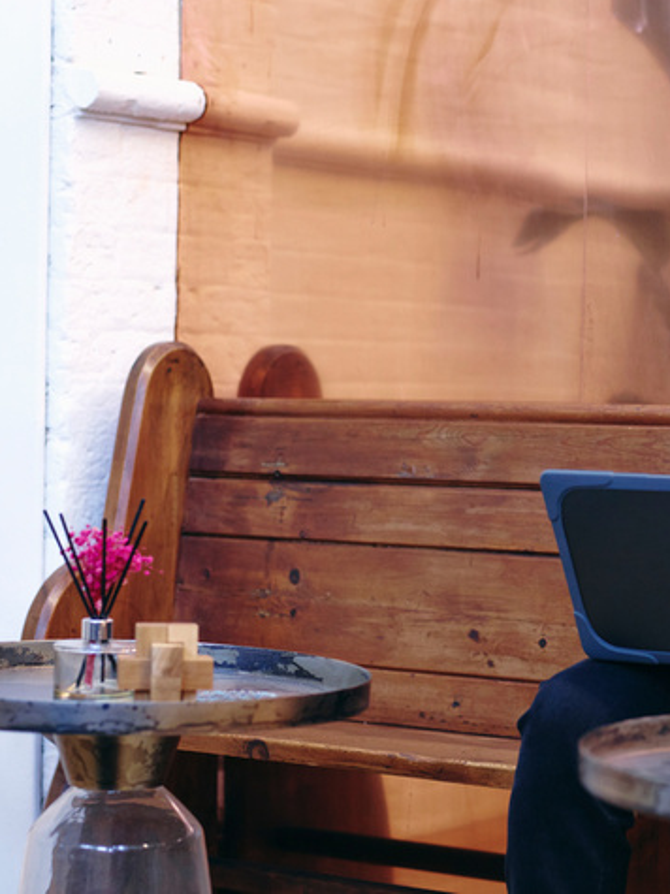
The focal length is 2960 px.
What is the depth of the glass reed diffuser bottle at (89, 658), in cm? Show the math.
Edge pixels: (92, 617), (92, 699)
Real span ≈ 7.8 cm
Span in the image = 699 - 617 = 82 px
Depth = focal length · real span / span in the image = 2960 · 7.8 / 82 = 281.6 cm
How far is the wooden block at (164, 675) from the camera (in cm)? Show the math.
Edge pixels: (167, 642), (165, 700)
Real span ≈ 5.5 cm
Span in the image = √((167 - 165)² + (700 - 642)²) = 58 px
Depth = focal length · real span / span in the image = 2960 · 5.5 / 58 = 280.7 cm
